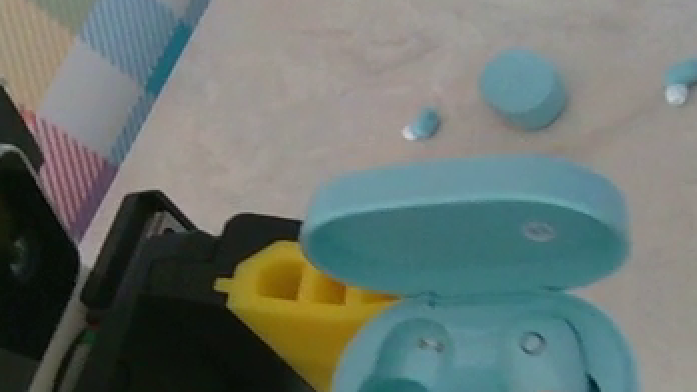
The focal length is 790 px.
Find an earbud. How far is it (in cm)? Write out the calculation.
Position in the image: (545, 377)
Endpoints: (503, 374), (587, 374)
Size in pixels = 587 - 503 = 84 px
Real size ≈ 1.5 cm
Distance = focal length · real size / size in pixels = 790 · 1.5 / 84 = 14.1 cm
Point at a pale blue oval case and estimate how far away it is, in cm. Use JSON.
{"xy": [483, 243], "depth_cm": 13.8}
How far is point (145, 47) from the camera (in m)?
0.83
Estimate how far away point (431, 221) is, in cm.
13.3
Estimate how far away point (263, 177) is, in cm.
63.9
